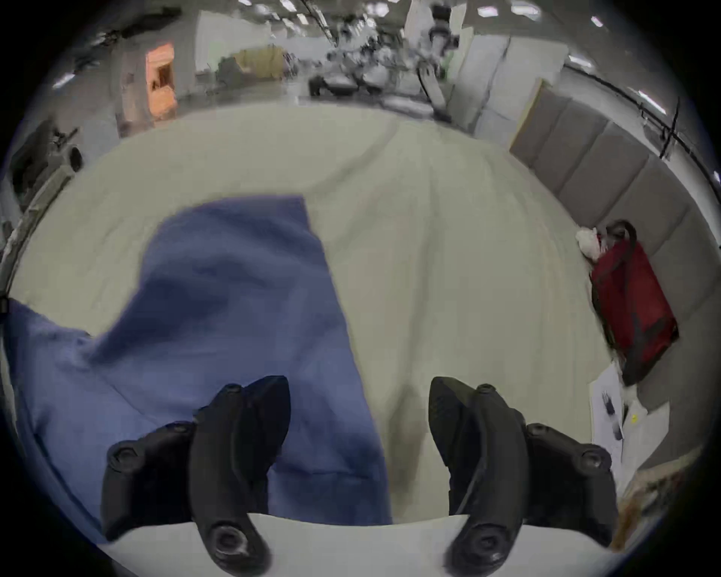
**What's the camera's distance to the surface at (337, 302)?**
Maybe 5.4 inches.

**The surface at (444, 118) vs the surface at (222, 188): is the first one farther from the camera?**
Yes.

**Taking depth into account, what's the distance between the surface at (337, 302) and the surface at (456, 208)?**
approx 7.4 inches

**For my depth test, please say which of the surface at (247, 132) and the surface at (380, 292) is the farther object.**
The surface at (247, 132) sits farther back.

